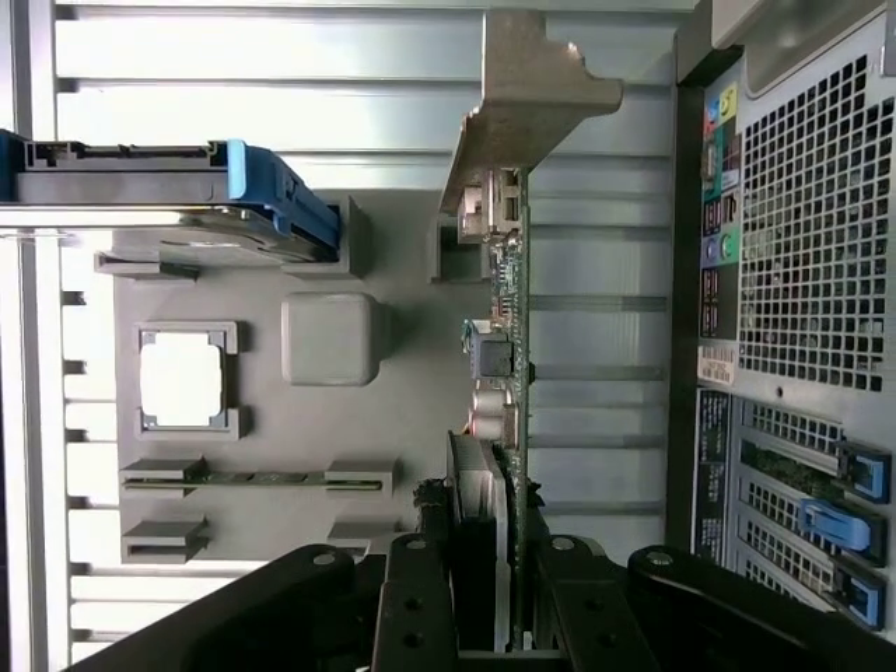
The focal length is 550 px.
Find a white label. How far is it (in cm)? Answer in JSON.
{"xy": [717, 357], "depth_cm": 27.7}
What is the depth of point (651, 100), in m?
0.304
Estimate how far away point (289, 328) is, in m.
0.169
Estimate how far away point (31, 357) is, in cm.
31.7
